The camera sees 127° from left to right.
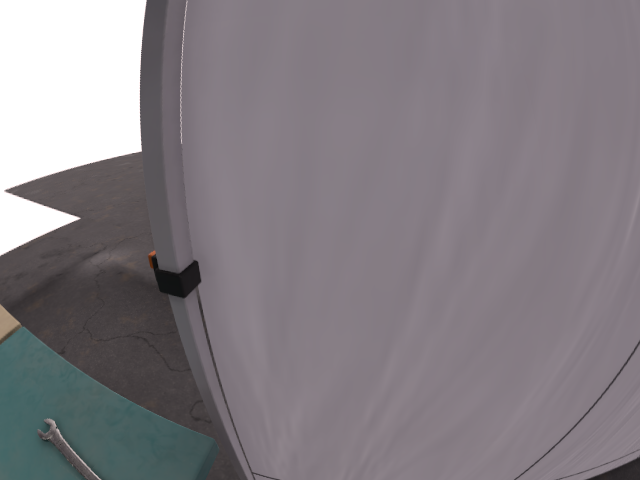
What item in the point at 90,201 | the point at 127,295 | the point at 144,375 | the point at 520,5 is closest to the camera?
the point at 520,5

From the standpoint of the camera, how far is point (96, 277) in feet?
6.263

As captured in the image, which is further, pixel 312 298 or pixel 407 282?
pixel 312 298

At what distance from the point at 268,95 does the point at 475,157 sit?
231 mm

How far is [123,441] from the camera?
0.928 ft

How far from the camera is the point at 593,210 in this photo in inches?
9.74

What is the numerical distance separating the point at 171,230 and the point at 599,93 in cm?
54.1

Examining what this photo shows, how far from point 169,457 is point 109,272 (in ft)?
7.699

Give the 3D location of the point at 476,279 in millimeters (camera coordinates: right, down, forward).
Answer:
(192, 49, 317)

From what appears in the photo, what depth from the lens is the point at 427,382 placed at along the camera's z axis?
0.397 meters

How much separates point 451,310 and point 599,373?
0.421 m

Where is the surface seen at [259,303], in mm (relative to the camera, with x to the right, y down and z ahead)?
(-85, 89, 392)

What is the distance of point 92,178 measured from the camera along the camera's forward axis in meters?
5.902

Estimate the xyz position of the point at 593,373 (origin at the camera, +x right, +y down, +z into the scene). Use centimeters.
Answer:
(53.2, 26.0, 33.5)

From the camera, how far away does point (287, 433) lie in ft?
1.748

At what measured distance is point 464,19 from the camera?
8.21 inches

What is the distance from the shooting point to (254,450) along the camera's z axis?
24.11 inches

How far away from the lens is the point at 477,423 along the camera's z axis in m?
0.425

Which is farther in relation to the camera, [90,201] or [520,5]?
[90,201]

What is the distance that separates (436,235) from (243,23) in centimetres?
32.6

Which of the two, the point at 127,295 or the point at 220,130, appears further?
the point at 127,295

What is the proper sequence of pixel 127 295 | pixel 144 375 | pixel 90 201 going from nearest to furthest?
pixel 144 375 < pixel 127 295 < pixel 90 201

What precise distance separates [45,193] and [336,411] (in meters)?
7.997
